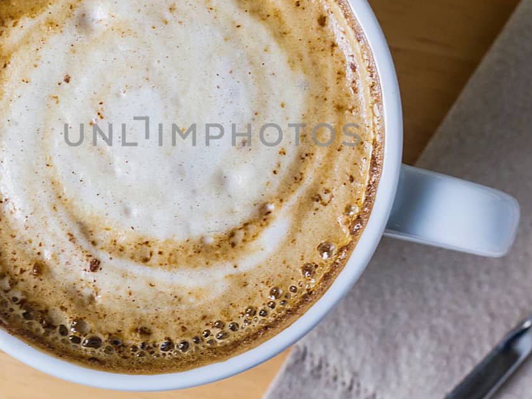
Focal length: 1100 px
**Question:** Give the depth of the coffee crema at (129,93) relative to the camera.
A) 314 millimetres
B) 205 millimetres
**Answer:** B

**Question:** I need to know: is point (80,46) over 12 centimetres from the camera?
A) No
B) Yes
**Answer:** B

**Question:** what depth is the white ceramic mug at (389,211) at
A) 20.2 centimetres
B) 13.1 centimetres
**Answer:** A

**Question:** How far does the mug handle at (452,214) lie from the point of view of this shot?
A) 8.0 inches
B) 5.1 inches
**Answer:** A

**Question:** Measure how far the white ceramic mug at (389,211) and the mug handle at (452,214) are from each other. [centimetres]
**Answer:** 1.2 centimetres

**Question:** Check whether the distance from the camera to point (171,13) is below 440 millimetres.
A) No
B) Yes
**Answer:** B

